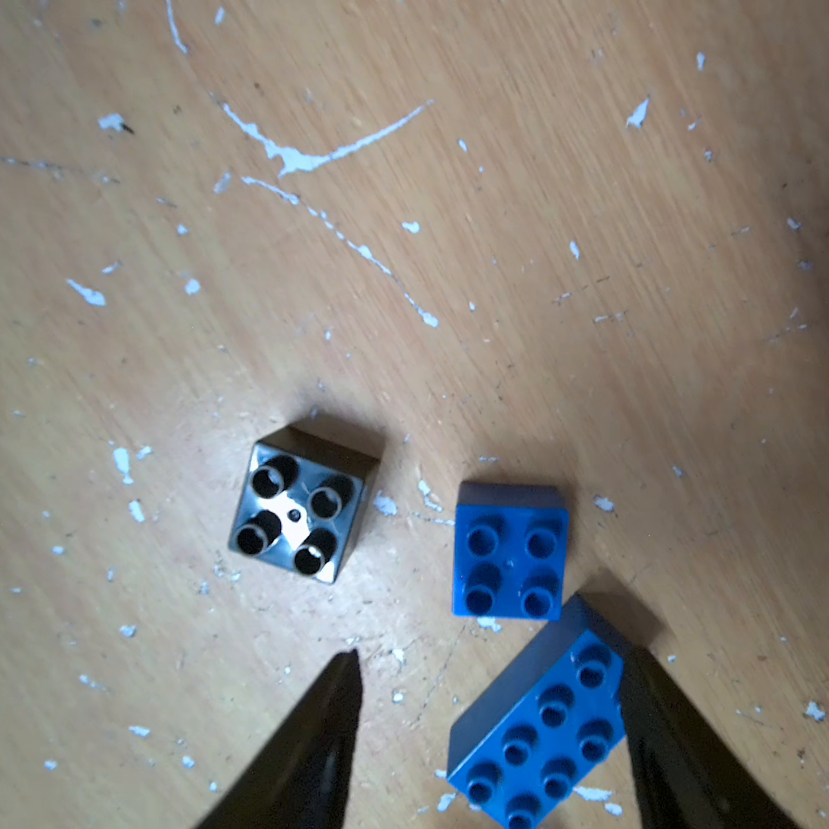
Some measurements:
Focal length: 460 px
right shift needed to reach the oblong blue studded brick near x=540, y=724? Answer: yes
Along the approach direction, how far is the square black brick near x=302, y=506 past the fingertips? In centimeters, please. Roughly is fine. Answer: 4 cm in the pointing direction.
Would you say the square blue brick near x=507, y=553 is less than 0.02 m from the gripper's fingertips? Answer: no
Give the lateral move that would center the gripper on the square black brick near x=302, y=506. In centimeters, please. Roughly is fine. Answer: 5 cm left or so.
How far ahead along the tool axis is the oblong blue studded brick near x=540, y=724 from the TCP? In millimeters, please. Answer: About 20 mm.
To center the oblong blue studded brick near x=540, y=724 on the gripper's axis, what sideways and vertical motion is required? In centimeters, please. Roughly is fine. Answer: The gripper should go 2 cm right and 5 cm down.
